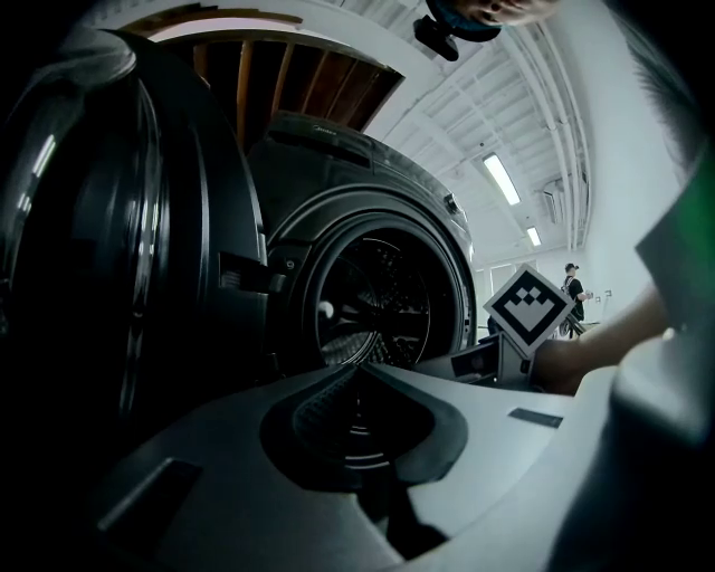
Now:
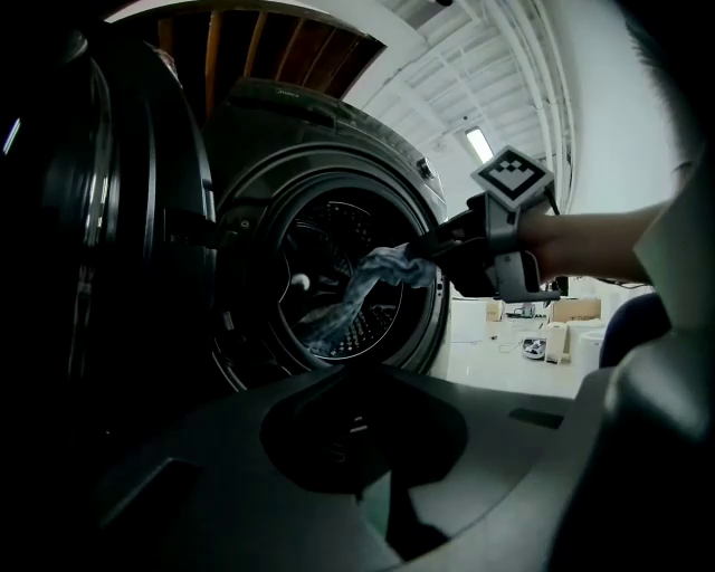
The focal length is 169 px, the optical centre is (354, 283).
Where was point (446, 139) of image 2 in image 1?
[464, 166]
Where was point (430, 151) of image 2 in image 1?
[449, 179]
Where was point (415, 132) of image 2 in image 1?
[434, 160]
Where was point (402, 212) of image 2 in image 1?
[433, 250]
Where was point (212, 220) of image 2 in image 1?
[265, 264]
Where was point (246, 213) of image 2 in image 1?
[291, 253]
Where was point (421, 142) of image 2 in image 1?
[440, 170]
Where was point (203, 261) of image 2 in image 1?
[257, 307]
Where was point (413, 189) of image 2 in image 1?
[443, 226]
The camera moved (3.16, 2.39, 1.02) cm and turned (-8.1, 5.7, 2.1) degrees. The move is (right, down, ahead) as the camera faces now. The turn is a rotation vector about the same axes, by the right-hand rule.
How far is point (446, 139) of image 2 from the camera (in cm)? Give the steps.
In image 1: (464, 166)
Lens distortion: too large to triangulate
Depth ≈ 160.4 cm
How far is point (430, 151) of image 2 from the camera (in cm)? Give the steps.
In image 1: (449, 179)
Lens distortion: too large to triangulate
Depth ≈ 206.7 cm
